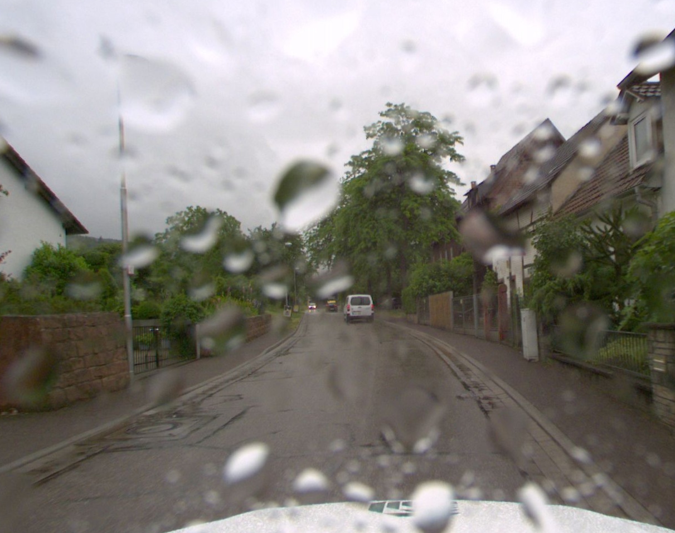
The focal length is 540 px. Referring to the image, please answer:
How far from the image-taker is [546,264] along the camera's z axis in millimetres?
11417

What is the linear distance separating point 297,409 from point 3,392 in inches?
181

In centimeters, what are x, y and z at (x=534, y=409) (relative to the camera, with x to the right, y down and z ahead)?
(247, 176, 640)

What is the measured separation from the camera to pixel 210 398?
9149 mm

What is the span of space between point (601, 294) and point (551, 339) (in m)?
1.38

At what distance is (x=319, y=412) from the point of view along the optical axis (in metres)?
7.12

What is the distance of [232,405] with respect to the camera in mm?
8420

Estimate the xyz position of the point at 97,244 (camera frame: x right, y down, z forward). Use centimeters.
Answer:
(-1200, -99, 2957)

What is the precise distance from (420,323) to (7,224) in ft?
61.5

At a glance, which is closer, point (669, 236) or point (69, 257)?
point (669, 236)

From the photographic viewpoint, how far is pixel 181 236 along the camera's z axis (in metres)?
72.0

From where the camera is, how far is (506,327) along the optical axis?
1542 centimetres

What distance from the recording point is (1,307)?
36.3ft

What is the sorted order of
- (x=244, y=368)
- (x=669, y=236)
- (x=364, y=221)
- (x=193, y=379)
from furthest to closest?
(x=364, y=221), (x=244, y=368), (x=193, y=379), (x=669, y=236)

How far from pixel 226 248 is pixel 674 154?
97.6 ft

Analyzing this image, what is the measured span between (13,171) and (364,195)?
2501 cm

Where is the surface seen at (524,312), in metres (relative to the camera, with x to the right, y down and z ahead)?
(3.94, 0.96, 10.89)

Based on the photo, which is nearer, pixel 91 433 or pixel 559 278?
pixel 91 433

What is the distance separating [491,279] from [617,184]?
39.6 ft

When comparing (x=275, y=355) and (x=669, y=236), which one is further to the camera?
(x=275, y=355)

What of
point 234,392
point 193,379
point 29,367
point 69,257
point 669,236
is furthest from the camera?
point 69,257

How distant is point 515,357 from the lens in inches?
443

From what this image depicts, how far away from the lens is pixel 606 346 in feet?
26.2
